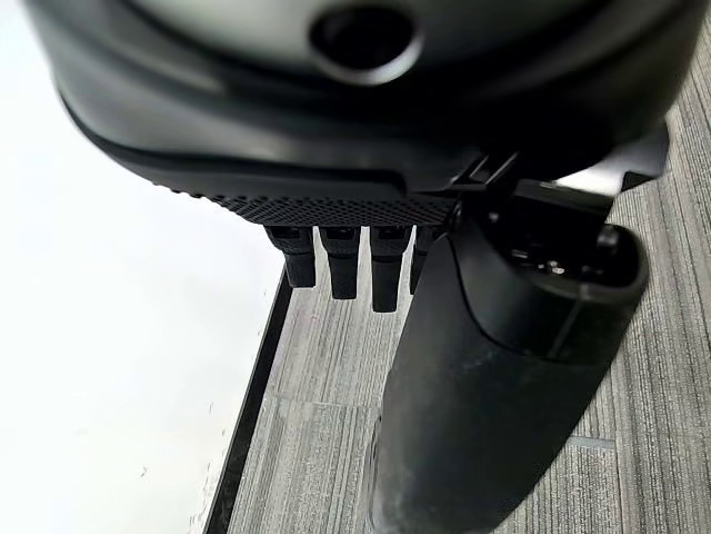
Query: Work out whether the point at 393,257 or the point at 402,200 is the more distant one.
Result: point at 393,257
Query: Estimate depth: the point at 409,48. (in cm) Roughly is fine. Digits only.
Result: 4
Query: How far is the point at 280,432 from me, looking through this camera in cm? Roughly is fine. Digits only.
Result: 63
Query: how far between the point at 280,432 and the point at 409,48
(in cm) Roughly is fine. Digits only.
Result: 68
Query: Of the point at 378,462 and the point at 522,421, is the latter farther from the camera? Yes or no?
Result: no
Query: What distance separates the point at 436,206 from the camera in cm? Roughly is fine. Digits only.
Result: 7
Query: The point at 522,421 and the point at 378,462: distance in cm? Roughly is fine. Digits only.
Result: 4
Query: The point at 393,257 from the point at 402,200, distance in cm? Roughly is fine. Digits only.
Result: 7
